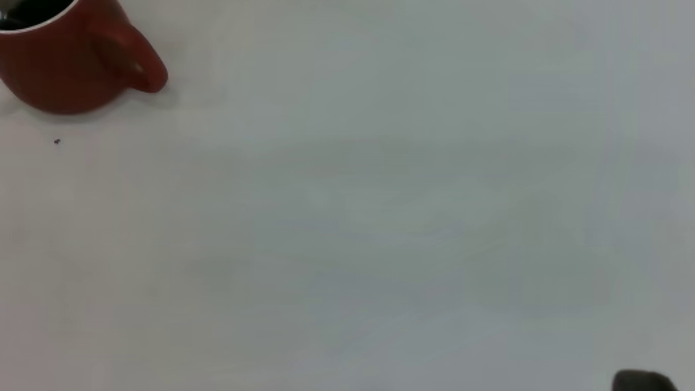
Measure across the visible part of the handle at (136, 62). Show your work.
Actual span ≈ 5.8 cm
Edges: (106, 20), (157, 90)
Span in pixels = sqrt((157 - 106)^2 + (90 - 20)^2) = 87 px
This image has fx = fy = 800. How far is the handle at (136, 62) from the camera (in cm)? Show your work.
Distance = focal length * actual span / span in pixels = 800 * 5.8 / 87 = 53.3 cm
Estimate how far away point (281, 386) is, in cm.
48.2
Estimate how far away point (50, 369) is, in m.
0.489
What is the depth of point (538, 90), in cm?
58.7
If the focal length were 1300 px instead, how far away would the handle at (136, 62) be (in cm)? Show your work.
Distance = focal length * actual span / span in pixels = 1300 * 5.8 / 87 = 86.7 cm
